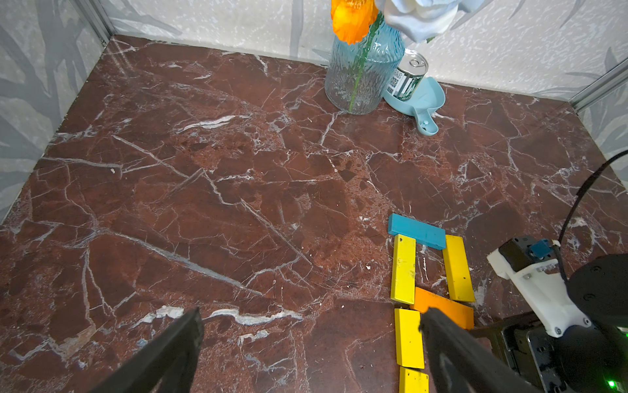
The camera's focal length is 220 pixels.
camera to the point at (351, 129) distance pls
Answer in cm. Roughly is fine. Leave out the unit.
43
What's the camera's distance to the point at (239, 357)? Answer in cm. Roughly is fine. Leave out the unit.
26
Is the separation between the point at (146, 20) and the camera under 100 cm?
Yes
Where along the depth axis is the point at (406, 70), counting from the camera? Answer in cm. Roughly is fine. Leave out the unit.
43
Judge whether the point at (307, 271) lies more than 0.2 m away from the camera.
Yes
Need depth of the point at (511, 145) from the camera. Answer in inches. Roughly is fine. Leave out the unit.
19
